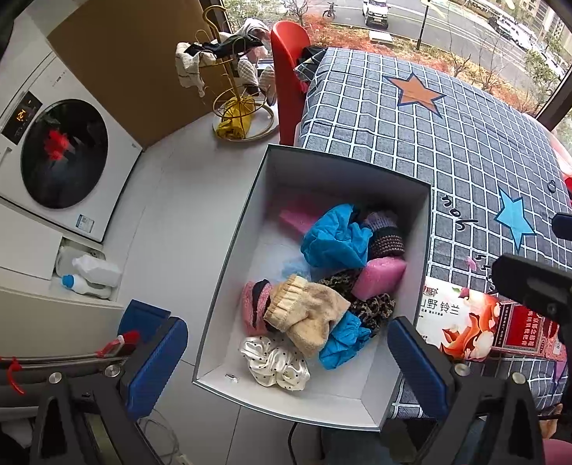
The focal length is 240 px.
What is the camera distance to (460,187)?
0.266 metres

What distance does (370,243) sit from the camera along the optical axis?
260mm

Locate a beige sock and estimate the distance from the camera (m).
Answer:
[312,316], 0.230 m

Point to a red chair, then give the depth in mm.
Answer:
(289, 63), 628 mm

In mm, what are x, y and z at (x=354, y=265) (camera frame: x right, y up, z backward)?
(73, -34, -245)

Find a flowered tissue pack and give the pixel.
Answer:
(468, 324)

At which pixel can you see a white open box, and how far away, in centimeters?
(230, 266), 24.3 centimeters

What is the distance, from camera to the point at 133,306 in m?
0.819

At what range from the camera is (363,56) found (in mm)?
370

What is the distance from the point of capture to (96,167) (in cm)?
84.6

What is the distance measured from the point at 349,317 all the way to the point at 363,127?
0.257 m

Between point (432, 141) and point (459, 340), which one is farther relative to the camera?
point (432, 141)

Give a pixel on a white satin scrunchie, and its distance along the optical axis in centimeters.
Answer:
[277, 363], 23.2 centimeters

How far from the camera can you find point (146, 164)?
106.1 centimetres

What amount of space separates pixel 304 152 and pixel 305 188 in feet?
0.203

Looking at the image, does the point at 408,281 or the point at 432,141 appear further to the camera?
the point at 432,141

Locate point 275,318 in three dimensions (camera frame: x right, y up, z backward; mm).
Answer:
(-10, -82, -219)

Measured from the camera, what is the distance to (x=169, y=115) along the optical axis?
106.2 cm

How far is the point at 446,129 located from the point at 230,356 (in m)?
0.463

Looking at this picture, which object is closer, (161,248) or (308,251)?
(308,251)

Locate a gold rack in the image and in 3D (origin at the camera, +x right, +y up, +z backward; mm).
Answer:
(233, 90), at (-259, 712, -1021)

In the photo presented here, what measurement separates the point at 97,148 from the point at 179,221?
589 mm

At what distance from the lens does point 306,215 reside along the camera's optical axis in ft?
0.977
